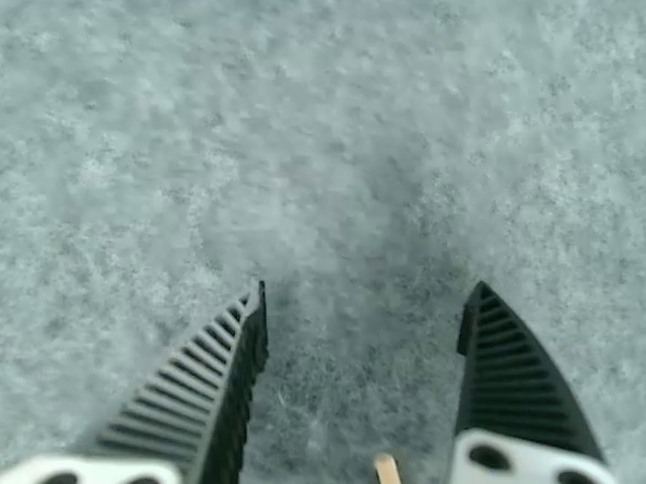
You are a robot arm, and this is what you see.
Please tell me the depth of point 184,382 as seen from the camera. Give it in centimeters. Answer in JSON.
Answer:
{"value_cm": 9.4}
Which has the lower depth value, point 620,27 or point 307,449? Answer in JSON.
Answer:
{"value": "point 307,449"}
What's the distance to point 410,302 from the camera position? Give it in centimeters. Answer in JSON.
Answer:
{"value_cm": 14.9}
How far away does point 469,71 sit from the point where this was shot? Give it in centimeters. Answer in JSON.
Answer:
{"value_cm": 15.0}
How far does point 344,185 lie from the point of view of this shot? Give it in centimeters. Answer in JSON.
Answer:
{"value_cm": 14.1}
